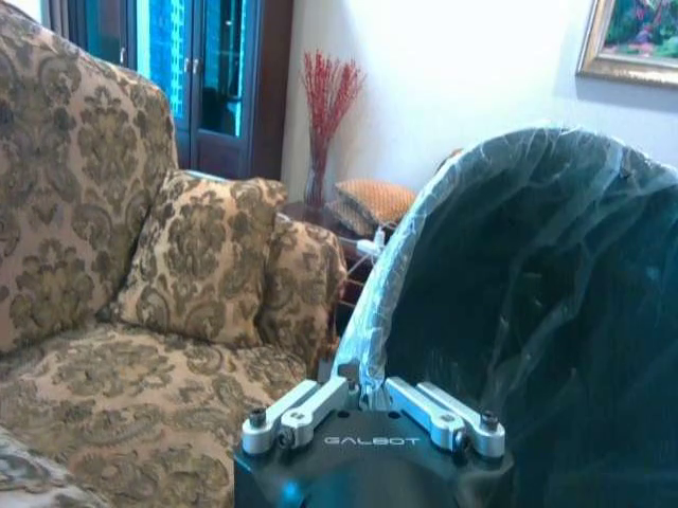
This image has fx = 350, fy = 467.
Query: i need the depth for the point at (603, 288)
Give it in millimeters.
Result: 238 mm
Query: Is the point at (342, 163) more in the foreground than the point at (536, 288)?
Result: no
Query: Does the camera see the point at (592, 337) at a greater distance than the point at (417, 30)?
Result: no
Query: Depth to the point at (398, 256), please. Give it in millimeters.
Result: 172 mm
